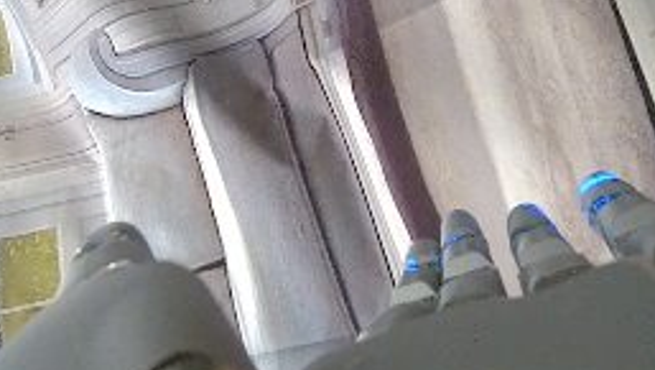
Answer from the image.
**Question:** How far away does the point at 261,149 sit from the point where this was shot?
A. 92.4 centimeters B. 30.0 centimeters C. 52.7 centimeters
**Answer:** C

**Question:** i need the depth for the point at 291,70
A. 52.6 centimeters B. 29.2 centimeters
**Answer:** A

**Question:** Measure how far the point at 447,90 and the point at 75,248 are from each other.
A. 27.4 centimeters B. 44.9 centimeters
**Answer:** B

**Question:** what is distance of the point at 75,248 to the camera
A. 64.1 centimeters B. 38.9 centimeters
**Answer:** A

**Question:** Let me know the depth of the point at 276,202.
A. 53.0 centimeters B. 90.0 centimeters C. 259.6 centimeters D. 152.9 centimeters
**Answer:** A

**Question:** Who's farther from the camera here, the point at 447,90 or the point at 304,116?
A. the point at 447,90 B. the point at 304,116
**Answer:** B

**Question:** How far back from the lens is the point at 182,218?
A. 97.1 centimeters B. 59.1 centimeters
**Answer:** B

